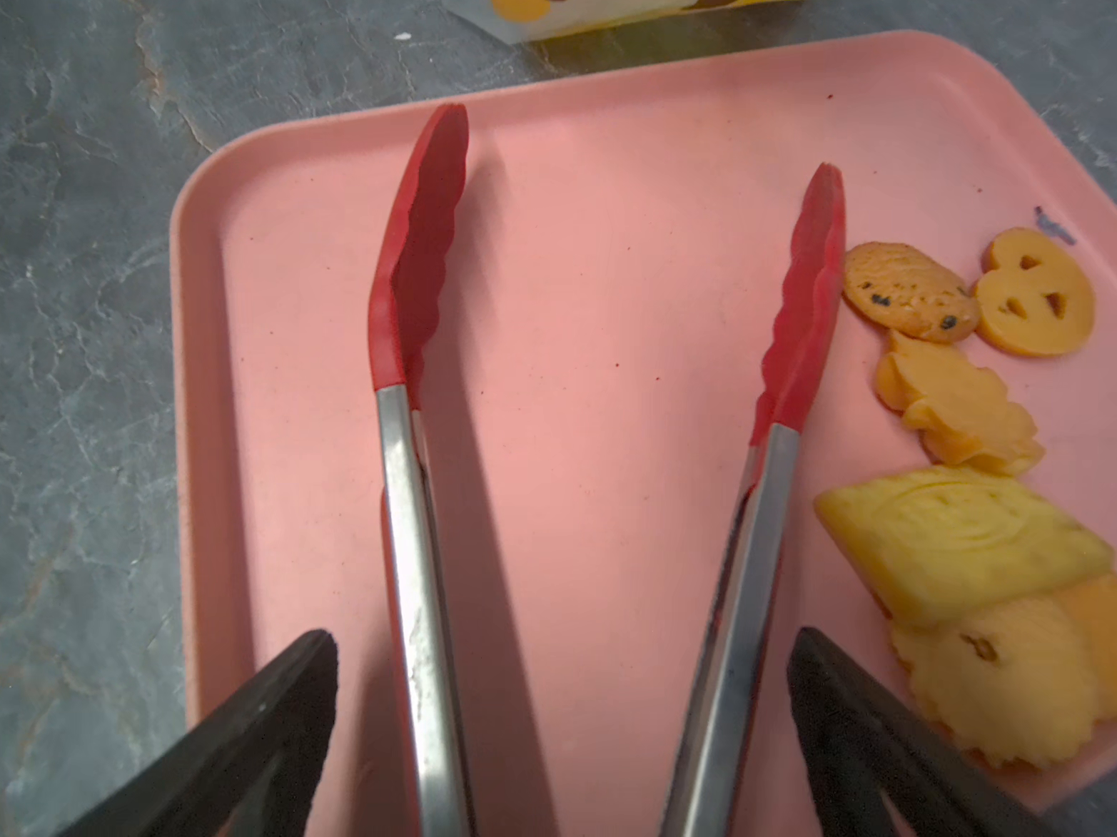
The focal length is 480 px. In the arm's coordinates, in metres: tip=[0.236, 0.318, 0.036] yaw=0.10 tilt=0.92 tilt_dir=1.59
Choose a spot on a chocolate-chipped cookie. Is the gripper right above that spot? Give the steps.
Chocolate-chipped cookie: pixel (905, 291)
Spot straight below the gripper: (556, 665)
Error right in the picture ≈ 0.104 m
Error up in the picture ≈ 0.095 m
Picture right, in the arm's axes = (cos(yaw), sin(yaw)) = (cos(0.10), sin(0.10)) = (0.995, 0.100)
Picture up, in the arm's axes = (-sin(yaw), cos(yaw)) = (-0.100, 0.995)
Move = error right × picture right + error up × picture up = 0.104 × (0.995, 0.100) + 0.095 × (-0.100, 0.995) = (0.094, 0.105) m
Goal = tip + move = (0.236, 0.318) + (0.094, 0.105) = (0.330, 0.423) m
Distance to move = √(0.094² + 0.105²) = 0.141 m
Lined up (within 0.02 m)? 0.141 ≥ 0.02, so no
